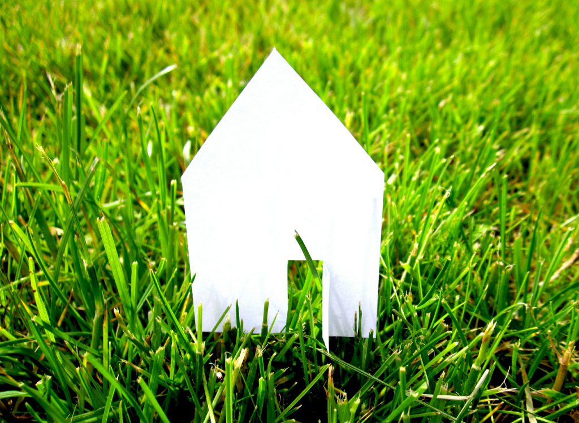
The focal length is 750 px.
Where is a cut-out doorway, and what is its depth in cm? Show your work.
Pixel: (305, 297)
Opposite edges: (302, 260), (307, 333)
Span in pixels = √((307 - 302)² + (333 - 260)²) = 73 px
True span ≈ 2.8 cm
Distance = focal length · true span / span in pixels = 750 · 2.8 / 73 = 28.8 cm
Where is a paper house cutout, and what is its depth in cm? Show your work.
Pixel: (279, 200)
Opposite edges: (272, 51), (325, 341)
Span in pixels = √((325 - 272)² + (341 - 51)²) = 295 px
True span ≈ 9.7 cm
Distance = focal length · true span / span in pixels = 750 · 9.7 / 295 = 24.7 cm
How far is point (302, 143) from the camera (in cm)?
24.0
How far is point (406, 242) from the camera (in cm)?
33.2
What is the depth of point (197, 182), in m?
0.24
